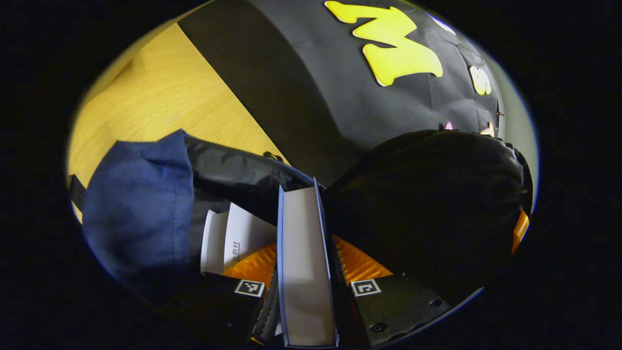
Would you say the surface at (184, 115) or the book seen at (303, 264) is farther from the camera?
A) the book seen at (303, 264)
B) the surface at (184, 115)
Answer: B) the surface at (184, 115)
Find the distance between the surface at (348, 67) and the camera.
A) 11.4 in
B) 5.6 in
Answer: A) 11.4 in
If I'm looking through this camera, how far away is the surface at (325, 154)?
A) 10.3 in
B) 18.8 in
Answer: B) 18.8 in
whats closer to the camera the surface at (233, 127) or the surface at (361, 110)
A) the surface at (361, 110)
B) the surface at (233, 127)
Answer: B) the surface at (233, 127)
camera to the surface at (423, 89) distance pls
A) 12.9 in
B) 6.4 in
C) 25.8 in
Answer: A) 12.9 in
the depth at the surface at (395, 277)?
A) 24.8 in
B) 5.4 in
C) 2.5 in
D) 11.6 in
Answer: C) 2.5 in
